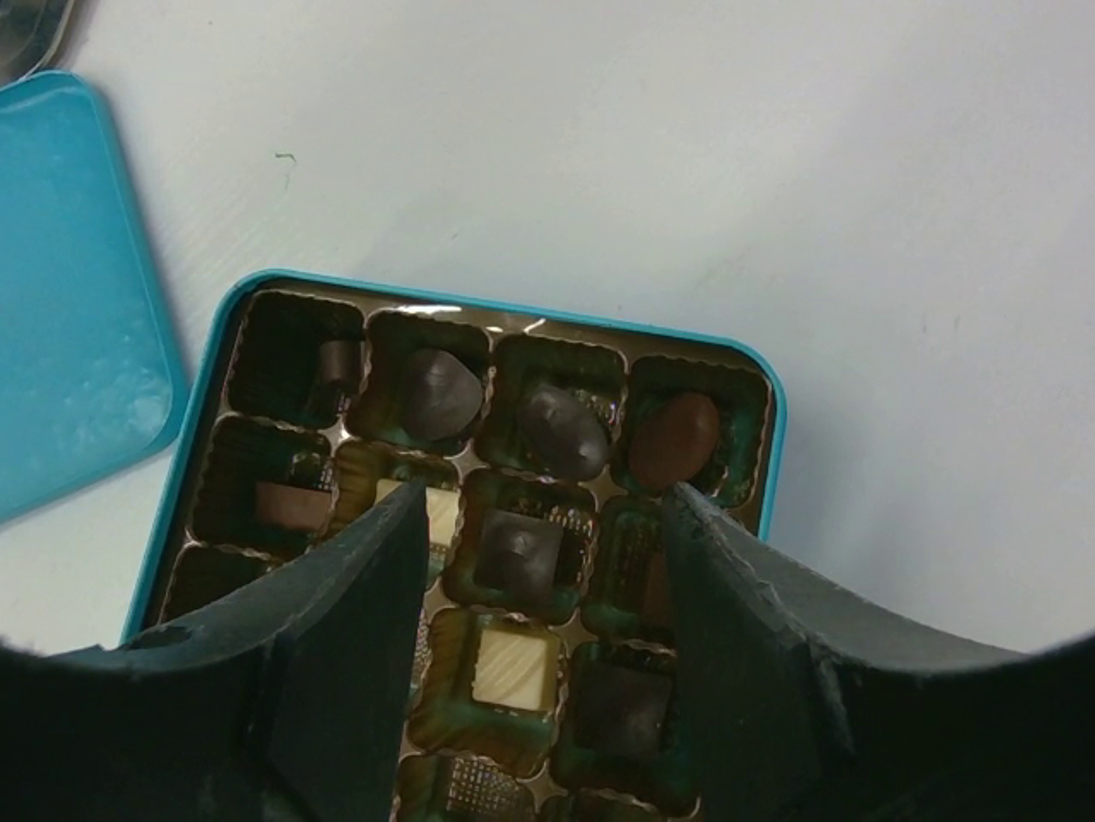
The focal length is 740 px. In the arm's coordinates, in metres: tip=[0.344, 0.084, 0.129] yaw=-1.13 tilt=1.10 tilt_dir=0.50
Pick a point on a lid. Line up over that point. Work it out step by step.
Lid: pixel (7, 381)
Where the gripper would land: (579, 524)
Error right in the picture ≈ -0.244 m
Error up in the picture ≈ 0.064 m
Picture right, in the arm's axes = (cos(yaw), sin(yaw)) = (cos(-1.13), sin(-1.13)) = (0.427, -0.904)
Picture up, in the arm's axes = (-sin(yaw), cos(yaw)) = (0.904, 0.427)
Move = error right · picture right + error up · picture up = -0.244 · (0.427, -0.904) + 0.064 · (0.904, 0.427) = (-0.046, 0.248) m
Goal = tip + move = (0.344, 0.084) + (-0.046, 0.248) = (0.298, 0.332) m
Distance to move = √((-0.046)² + 0.248²) = 0.252 m
Lined up already (within 0.02 m)? 0.252 ≥ 0.02, so no
